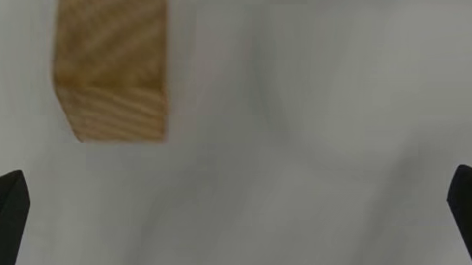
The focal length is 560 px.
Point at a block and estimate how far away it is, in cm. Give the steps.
Position in the image: (112, 44)
Edges: (53, 46), (167, 46)
Size in the image = 167 - 53 = 114 px
Actual size ≈ 2.6 cm
Depth = focal length × actual size / size in the image = 560 × 2.6 / 114 = 12.8 cm
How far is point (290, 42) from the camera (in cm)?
14.7
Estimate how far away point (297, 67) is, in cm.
15.0
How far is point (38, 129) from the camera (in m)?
0.159
